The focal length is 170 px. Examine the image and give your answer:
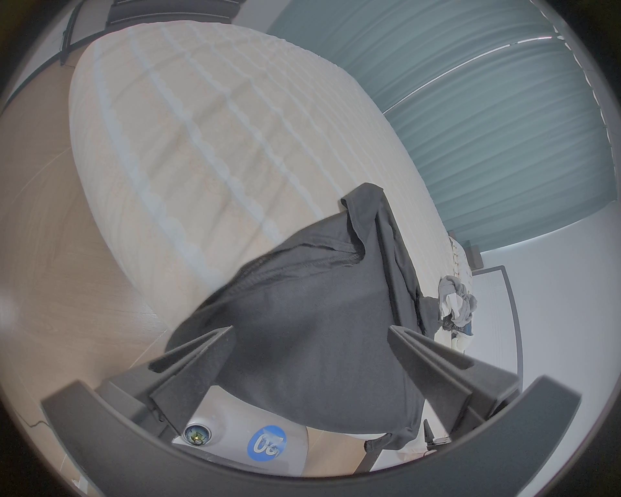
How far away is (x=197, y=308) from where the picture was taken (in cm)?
11.8

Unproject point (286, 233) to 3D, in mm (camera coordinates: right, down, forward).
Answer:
(-26, -16, 186)

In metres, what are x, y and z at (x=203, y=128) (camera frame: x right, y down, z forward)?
(-0.120, -0.135, 0.145)

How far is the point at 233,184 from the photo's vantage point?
0.159 meters

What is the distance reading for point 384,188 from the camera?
0.412 metres

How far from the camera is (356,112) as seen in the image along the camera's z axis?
0.505 meters

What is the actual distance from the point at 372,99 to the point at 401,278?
5.293 feet

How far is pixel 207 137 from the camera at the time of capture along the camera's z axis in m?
0.148

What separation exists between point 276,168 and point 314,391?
0.884 feet

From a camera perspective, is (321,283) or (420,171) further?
(420,171)

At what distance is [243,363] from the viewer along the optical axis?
0.396ft

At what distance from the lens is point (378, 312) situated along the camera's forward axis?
0.250 meters

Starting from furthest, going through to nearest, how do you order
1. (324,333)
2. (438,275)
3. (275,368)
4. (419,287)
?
1. (438,275)
2. (419,287)
3. (324,333)
4. (275,368)

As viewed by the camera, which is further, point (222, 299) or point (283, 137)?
point (283, 137)

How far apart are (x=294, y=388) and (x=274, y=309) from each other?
0.290 ft

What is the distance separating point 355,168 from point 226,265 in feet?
1.061

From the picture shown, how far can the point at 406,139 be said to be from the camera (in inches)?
47.26

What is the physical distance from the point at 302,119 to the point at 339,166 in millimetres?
113

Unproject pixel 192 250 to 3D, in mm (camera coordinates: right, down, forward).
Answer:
(-98, 2, 124)

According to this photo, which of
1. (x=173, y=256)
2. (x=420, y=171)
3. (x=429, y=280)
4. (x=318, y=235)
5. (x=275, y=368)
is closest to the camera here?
(x=173, y=256)

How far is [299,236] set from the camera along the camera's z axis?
0.191m

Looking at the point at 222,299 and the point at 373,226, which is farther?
the point at 373,226

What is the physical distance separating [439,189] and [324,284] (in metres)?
1.720
